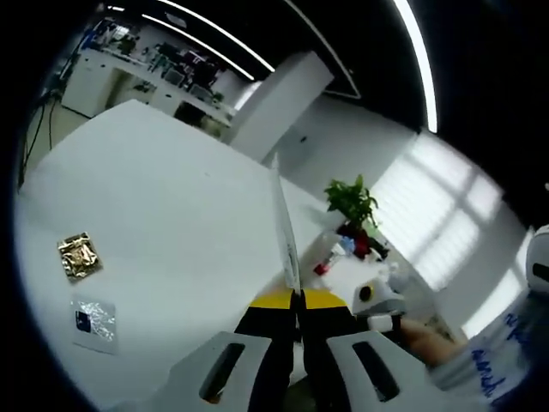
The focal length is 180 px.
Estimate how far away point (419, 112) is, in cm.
213.7
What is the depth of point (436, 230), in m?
1.839
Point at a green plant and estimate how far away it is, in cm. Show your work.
Pixel: (353, 201)
Endpoints: (349, 185), (356, 228)
Size in the image = √((356 − 349)² + (228 − 185)²) = 44 px
Physical size ≈ 27.9 cm
Depth = focal length × physical size ÷ size in the image = 180 × 27.9 ÷ 44 = 114.1 cm
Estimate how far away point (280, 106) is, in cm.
245.1
